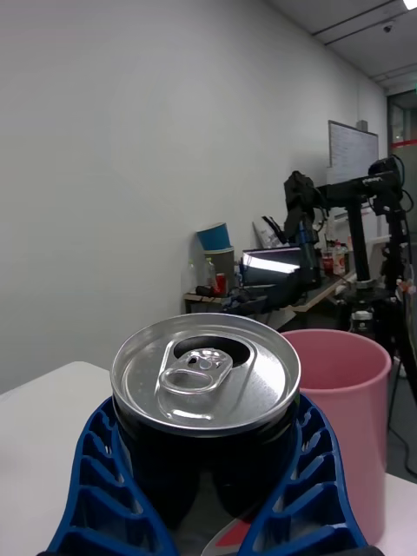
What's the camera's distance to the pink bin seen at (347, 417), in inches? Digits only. 13.6
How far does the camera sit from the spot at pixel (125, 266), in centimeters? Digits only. 176.0
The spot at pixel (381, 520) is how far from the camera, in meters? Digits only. 0.404
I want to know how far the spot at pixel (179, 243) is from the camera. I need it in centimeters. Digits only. 205.8
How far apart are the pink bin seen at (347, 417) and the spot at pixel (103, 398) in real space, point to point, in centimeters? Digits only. 61.5
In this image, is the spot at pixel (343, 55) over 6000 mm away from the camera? no
